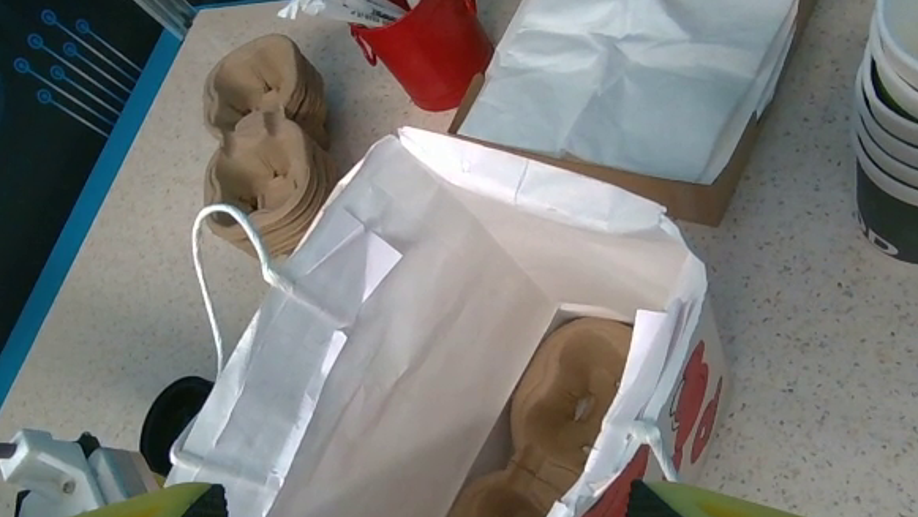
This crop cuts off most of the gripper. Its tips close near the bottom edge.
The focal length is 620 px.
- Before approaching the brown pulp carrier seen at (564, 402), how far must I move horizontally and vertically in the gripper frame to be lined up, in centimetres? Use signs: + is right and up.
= [+9.5, -17.9]
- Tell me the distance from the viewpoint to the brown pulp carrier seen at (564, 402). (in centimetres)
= 40.7
